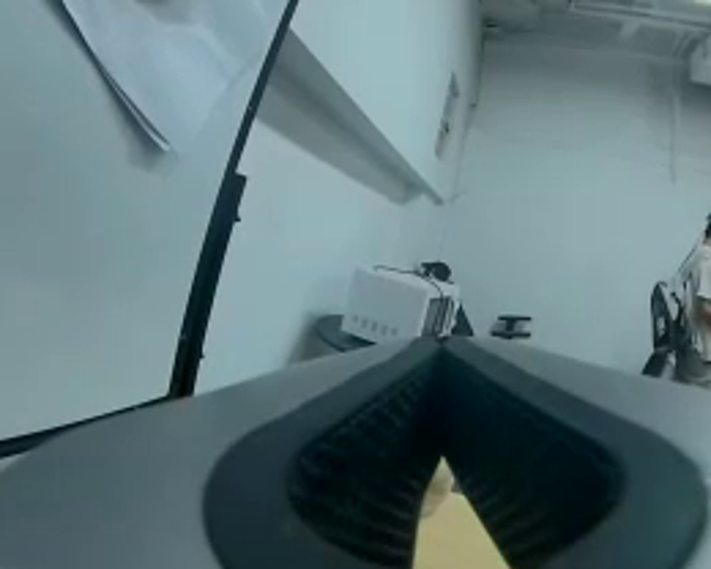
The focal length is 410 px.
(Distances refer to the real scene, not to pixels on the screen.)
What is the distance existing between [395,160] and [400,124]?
0.879 feet

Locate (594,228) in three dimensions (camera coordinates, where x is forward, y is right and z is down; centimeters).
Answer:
(286.7, 184.4, -35.2)

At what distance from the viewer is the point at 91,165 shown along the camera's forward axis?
361 mm

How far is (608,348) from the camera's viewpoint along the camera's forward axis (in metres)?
2.909

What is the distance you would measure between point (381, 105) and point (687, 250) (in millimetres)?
2863

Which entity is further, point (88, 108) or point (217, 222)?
point (217, 222)

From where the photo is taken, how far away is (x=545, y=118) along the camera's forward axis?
2905 mm

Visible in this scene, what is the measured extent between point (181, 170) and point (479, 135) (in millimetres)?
3074

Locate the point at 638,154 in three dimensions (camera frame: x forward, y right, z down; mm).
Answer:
(2691, 2258, -931)

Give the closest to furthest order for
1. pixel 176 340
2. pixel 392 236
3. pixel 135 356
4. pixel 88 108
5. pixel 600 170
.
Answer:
pixel 88 108
pixel 135 356
pixel 176 340
pixel 392 236
pixel 600 170

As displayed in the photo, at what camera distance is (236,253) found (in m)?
1.167

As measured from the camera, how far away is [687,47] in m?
2.311

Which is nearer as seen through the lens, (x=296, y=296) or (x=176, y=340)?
(x=176, y=340)

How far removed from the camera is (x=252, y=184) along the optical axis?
113.3 centimetres

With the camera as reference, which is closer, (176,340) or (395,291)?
(176,340)

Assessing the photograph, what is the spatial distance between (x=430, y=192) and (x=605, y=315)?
1689mm

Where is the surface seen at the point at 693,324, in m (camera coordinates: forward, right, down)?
(1.899, 1.828, 0.351)

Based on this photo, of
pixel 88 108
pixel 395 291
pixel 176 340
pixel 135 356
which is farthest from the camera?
pixel 395 291

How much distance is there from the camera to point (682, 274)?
1.996 m

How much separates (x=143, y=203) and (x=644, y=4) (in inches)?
131.60

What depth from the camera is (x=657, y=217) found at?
2.697 m

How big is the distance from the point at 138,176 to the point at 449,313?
1.496 meters

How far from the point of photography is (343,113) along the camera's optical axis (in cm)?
131.3
